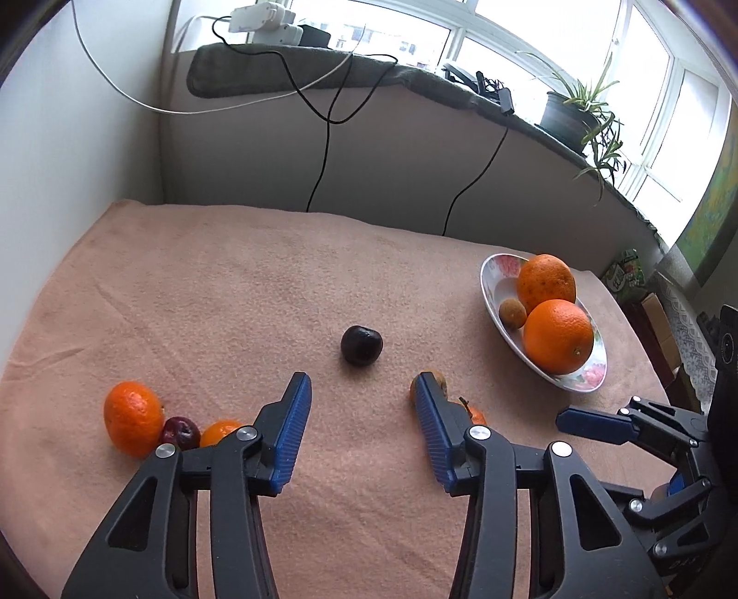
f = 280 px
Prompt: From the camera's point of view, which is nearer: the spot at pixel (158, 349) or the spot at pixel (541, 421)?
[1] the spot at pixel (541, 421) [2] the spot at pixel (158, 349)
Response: 2

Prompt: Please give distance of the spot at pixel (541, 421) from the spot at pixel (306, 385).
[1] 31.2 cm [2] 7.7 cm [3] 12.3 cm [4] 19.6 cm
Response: 4

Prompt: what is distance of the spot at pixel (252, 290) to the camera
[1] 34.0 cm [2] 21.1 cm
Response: 2

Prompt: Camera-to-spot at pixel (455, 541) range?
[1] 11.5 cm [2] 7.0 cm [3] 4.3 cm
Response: 1

